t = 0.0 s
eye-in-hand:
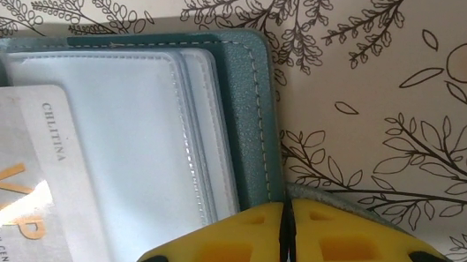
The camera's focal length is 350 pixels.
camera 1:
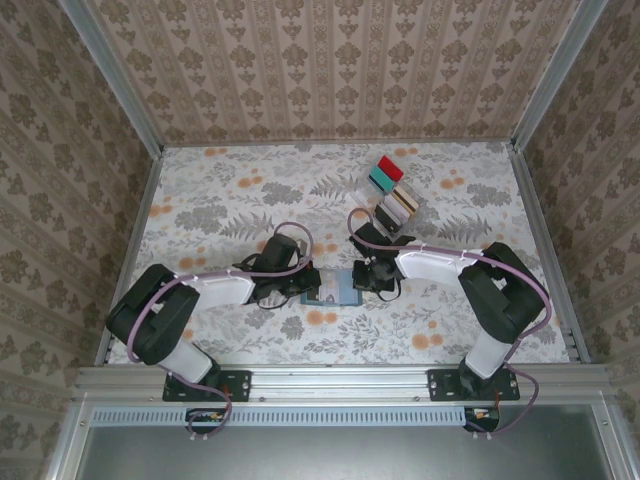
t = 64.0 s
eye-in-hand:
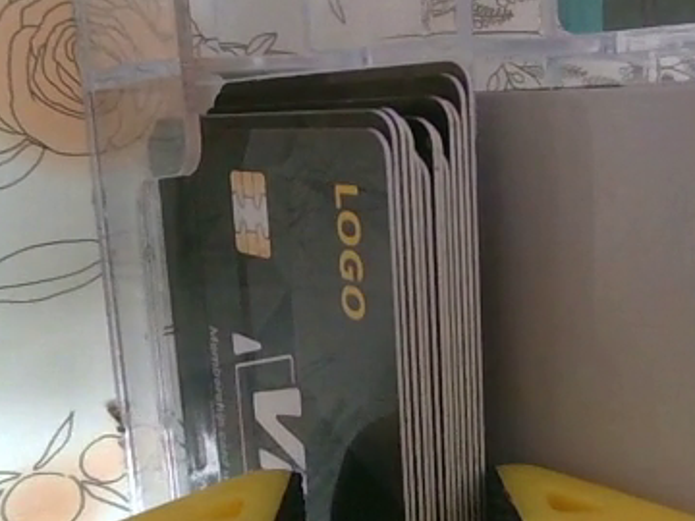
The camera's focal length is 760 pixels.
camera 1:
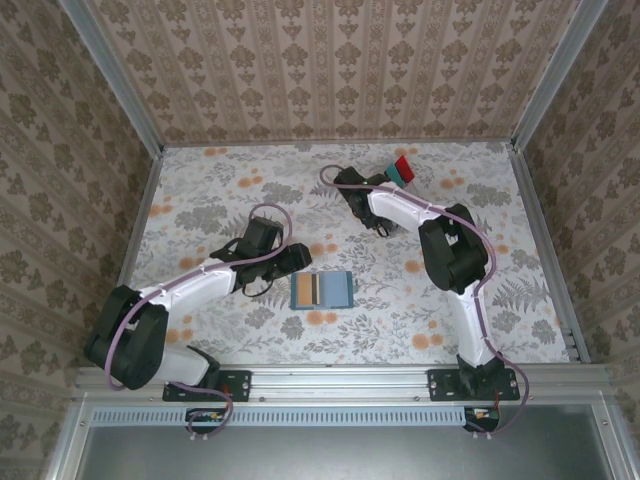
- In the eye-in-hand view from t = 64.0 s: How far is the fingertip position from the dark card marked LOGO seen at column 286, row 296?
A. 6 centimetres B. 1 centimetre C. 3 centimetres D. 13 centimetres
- C
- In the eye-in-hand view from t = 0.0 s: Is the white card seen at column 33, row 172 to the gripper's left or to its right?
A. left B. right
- A
